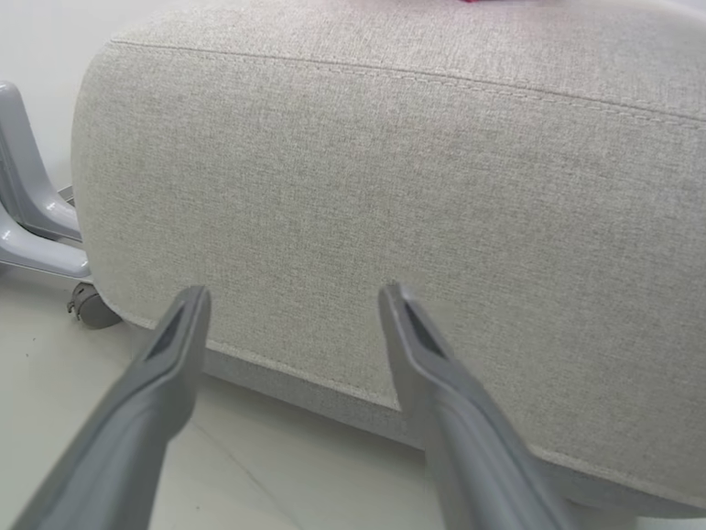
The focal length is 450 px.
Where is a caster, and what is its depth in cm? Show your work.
Position in the image: (93, 314)
Opposite edges: (73, 289), (104, 326)
Size in pixels = √((104 - 73)² + (326 - 289)²) = 48 px
Real size ≈ 5.7 cm
Distance = focal length · real size / size in pixels = 450 · 5.7 / 48 = 53.4 cm
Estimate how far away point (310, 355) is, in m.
0.320
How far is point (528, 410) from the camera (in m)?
0.273
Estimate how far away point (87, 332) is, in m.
0.526
